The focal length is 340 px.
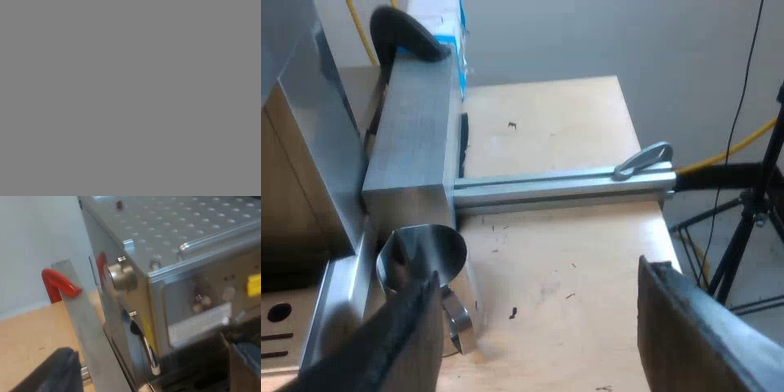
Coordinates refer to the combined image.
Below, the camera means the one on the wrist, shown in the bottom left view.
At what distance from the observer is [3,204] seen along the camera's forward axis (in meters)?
0.740

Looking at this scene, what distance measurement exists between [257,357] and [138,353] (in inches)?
15.61

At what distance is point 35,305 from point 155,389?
468 mm

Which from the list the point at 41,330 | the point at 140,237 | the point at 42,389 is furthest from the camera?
the point at 41,330

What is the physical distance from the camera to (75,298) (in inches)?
28.81

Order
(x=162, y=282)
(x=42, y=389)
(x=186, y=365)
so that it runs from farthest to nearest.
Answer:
(x=186, y=365) → (x=162, y=282) → (x=42, y=389)

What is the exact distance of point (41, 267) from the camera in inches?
33.11

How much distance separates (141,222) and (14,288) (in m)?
0.567

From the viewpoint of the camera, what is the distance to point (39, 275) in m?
0.848

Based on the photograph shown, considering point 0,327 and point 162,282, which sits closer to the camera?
point 162,282

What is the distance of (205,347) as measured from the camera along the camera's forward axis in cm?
53.4

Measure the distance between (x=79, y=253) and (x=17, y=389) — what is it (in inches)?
30.70

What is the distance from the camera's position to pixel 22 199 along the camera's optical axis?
2.449 ft

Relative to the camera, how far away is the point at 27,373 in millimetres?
634

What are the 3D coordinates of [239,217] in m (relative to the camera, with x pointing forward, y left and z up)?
(0.333, -0.109, 0.076)

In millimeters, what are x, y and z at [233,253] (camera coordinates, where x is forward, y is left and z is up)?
(296, -91, 36)

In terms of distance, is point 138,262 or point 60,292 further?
point 60,292

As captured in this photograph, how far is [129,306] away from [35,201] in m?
0.482

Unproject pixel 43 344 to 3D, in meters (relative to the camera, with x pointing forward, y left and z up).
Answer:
(0.690, 0.174, -0.102)

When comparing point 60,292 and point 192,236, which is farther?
point 60,292

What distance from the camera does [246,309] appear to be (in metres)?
0.343

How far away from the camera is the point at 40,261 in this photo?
83.3 centimetres

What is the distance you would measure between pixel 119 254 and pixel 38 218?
0.491 meters
